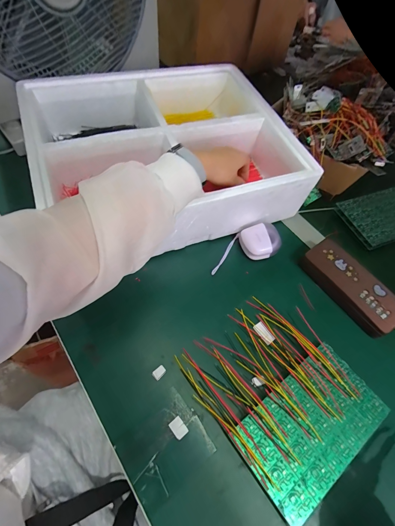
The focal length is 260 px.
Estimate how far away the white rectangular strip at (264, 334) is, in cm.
36.3
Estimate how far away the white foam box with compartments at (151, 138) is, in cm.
43.3
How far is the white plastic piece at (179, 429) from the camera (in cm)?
30.0
